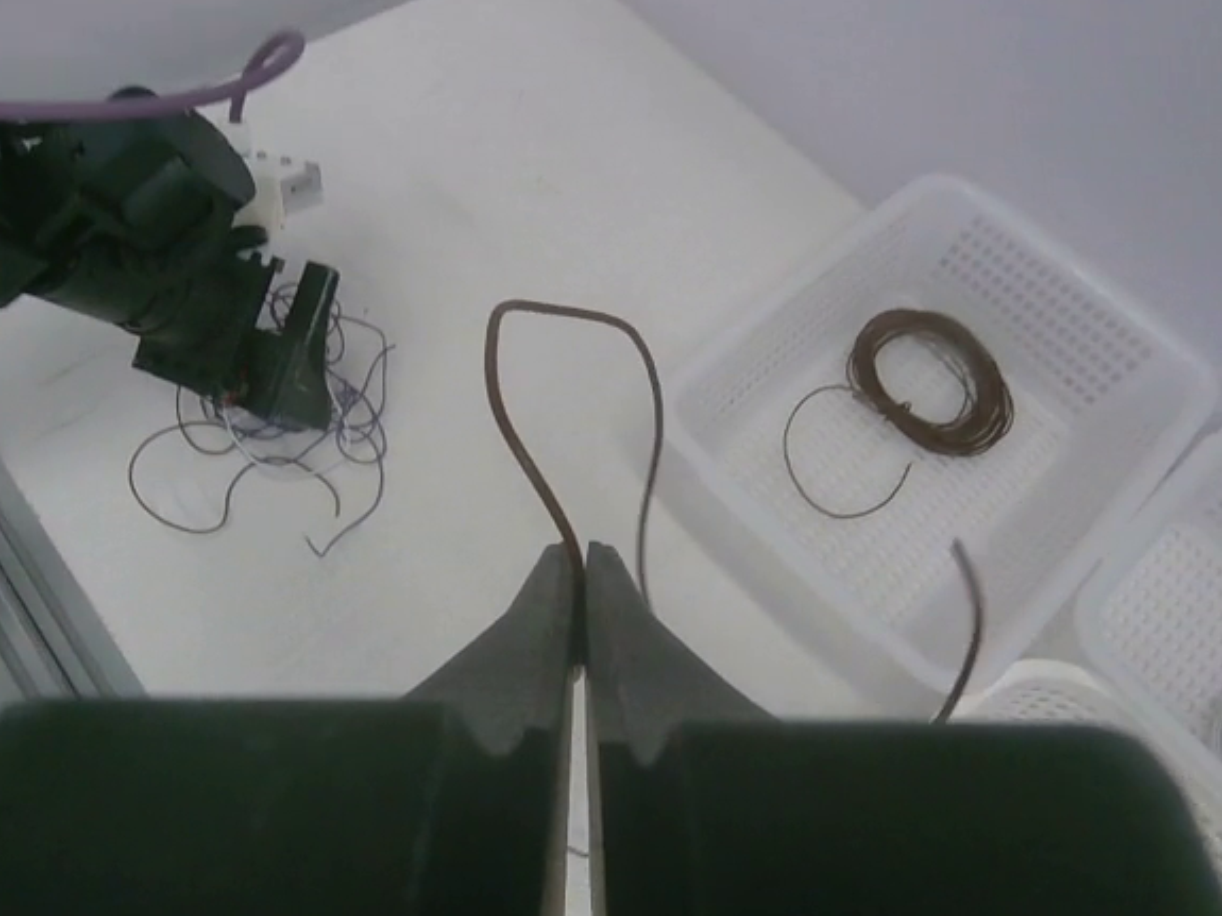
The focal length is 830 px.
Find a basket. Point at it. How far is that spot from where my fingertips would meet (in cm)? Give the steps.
Where the fingertips would meet: at (575, 572), depth: about 14.9 cm
Basket: at (1112, 389), depth: about 63.7 cm
Ahead = object depth - fingertip depth = 63.7 - 14.9 = 48.8 cm
Right of the fingertips: about 41.2 cm
Down from the fingertips: about -8.3 cm
Total distance = sqrt(ahead^2 + right^2 + down^2) = sqrt(48.8^2 + 41.2^2 + (-8.3)^2) = 64.4 cm
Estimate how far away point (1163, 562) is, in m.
0.63
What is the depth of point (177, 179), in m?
0.38
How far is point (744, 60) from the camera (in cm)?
78.2
